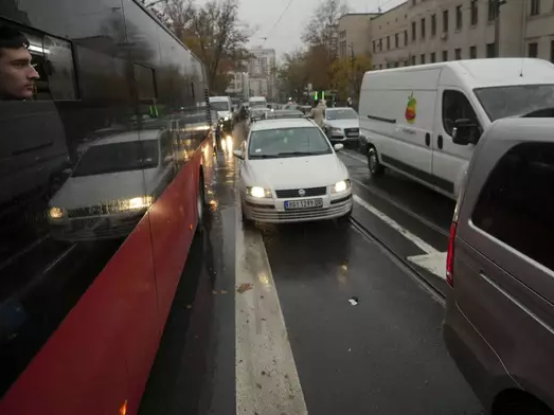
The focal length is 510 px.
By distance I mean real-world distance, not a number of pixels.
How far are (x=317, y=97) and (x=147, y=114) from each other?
3649cm

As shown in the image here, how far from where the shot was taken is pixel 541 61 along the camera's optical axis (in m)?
8.67

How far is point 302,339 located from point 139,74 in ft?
8.60

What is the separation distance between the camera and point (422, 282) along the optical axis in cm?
571

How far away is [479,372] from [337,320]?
7.58ft

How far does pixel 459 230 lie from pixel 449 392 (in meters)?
1.34

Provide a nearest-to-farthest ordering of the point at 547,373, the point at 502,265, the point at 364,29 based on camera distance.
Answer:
the point at 547,373, the point at 502,265, the point at 364,29

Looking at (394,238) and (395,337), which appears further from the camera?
(394,238)

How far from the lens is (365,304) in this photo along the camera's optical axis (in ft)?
17.0

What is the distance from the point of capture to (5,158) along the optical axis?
1.57 meters

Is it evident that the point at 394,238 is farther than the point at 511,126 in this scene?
Yes

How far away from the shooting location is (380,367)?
12.9 feet

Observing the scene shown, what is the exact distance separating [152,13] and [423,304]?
4186 millimetres

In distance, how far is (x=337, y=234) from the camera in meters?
7.75

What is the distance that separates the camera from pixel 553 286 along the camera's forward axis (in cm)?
205

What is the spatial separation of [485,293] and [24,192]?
2135 mm

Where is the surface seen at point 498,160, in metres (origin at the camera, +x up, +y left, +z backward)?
(0.25, -1.16, -2.64)

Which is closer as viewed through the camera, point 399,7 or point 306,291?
point 306,291

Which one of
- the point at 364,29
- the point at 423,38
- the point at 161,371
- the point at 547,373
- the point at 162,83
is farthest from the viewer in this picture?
the point at 364,29

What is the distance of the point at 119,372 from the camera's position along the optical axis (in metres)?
2.56

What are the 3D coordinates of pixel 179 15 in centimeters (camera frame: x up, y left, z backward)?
(1739, 881, -4581)

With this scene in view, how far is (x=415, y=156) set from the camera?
32.5 feet

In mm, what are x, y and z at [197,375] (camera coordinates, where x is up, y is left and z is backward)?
(-1312, 620, -3955)
